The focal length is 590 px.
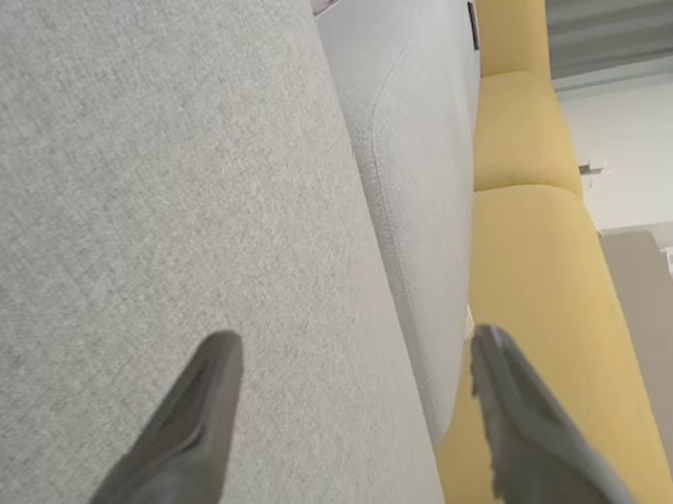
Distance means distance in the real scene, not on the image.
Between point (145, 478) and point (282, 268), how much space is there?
0.19 m

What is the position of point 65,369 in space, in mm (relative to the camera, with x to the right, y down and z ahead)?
(-67, 29, 146)

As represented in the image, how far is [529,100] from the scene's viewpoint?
2.39 metres

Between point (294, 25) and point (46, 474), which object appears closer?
point (46, 474)

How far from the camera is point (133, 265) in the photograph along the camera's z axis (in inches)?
6.76

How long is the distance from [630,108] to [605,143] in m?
0.44

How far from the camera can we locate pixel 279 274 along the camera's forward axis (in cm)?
25.6

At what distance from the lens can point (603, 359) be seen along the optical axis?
3.503 ft

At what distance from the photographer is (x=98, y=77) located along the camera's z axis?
16.9cm

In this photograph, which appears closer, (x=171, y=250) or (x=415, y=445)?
(x=171, y=250)

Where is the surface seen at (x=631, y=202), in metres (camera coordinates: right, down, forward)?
(1.074, -0.180, 2.131)

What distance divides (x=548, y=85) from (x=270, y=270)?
2.72 metres

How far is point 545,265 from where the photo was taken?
1.37m

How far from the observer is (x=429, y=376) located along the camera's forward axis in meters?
0.82

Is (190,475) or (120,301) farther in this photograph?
(120,301)

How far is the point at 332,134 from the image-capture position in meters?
0.37

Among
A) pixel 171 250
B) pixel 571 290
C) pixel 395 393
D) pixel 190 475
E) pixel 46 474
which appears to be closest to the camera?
pixel 190 475

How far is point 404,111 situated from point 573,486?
2.463 ft

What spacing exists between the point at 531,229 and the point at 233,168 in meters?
1.40

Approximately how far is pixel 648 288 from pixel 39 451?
1859 mm

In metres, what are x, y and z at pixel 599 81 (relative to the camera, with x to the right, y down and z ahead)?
(1.505, -0.973, 3.393)

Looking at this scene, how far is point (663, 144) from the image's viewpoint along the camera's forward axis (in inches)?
97.00

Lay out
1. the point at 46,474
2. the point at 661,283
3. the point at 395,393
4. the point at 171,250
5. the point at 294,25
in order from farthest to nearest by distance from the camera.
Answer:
the point at 661,283, the point at 395,393, the point at 294,25, the point at 171,250, the point at 46,474
